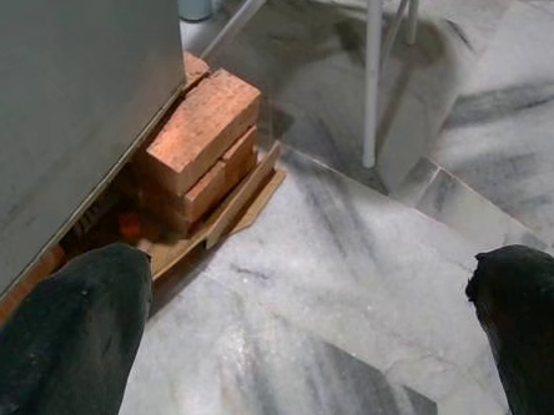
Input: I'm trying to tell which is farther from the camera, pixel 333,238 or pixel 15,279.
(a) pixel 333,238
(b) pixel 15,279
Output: (a)
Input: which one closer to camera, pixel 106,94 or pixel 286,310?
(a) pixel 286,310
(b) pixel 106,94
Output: (b)
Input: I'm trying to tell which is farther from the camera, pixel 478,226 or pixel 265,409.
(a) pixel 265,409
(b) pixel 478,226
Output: (b)
